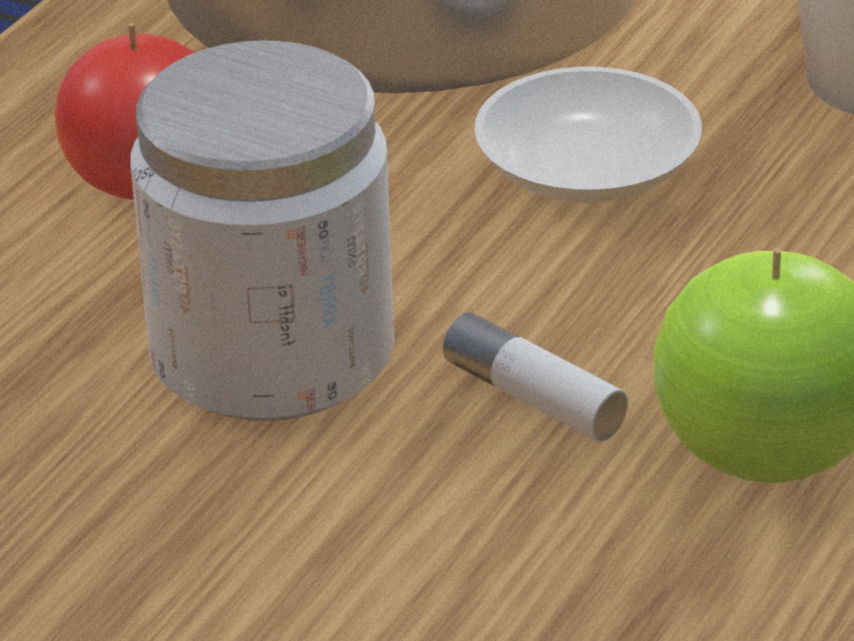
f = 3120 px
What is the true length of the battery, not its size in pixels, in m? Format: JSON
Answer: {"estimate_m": 0.067}
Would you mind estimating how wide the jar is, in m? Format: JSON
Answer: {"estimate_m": 0.080}
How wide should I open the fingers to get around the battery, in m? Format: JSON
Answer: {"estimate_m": 0.018}
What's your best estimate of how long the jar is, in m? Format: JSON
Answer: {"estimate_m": 0.123}
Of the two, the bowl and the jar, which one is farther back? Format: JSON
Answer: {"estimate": "bowl"}
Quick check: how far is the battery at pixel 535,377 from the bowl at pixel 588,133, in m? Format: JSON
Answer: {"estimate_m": 0.164}
